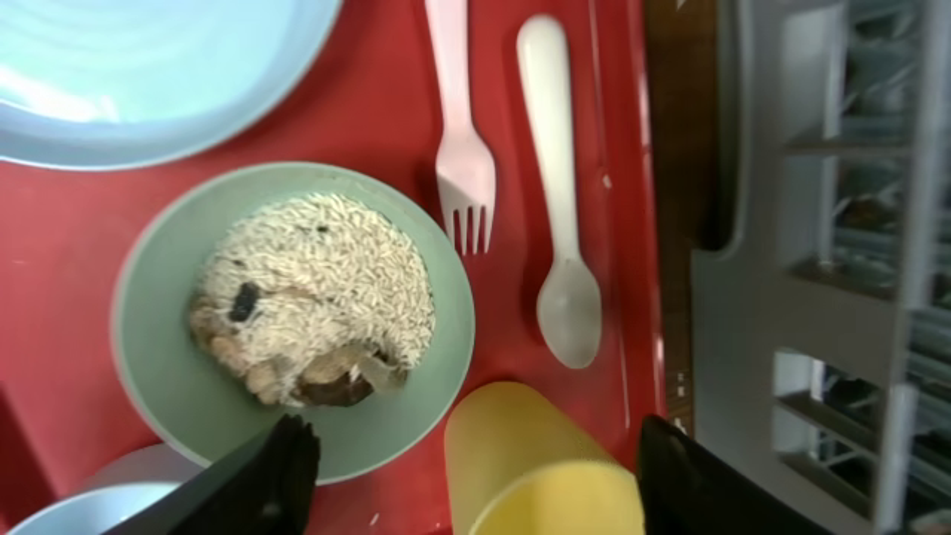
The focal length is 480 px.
I need to move sideways to line up with the green-white bowl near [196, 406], and the move is 102 mm left.
The approach-axis offset between the TCP and the green-white bowl is 65 mm.
